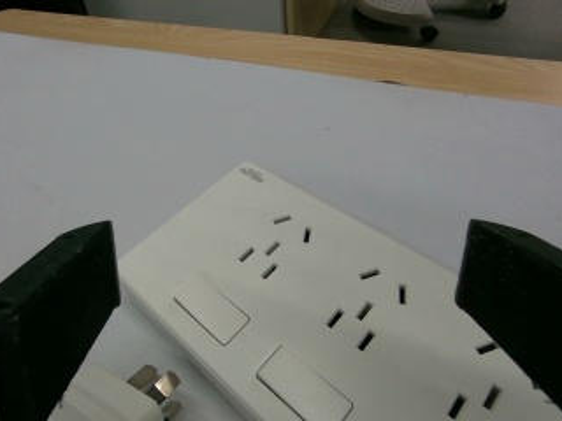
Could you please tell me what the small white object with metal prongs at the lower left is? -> An electrical plug.
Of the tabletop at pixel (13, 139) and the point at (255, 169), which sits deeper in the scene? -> tabletop at pixel (13, 139)
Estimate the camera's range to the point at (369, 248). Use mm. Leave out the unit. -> 156
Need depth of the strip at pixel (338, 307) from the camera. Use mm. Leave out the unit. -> 139
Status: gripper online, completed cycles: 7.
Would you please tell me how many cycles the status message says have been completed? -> The status message says 7 cycles have been completed.
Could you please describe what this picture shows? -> Two dark gripper fingers frame a view of a white power strip with sockets and switches on a pale tabletop, with a white plug at the lower left.
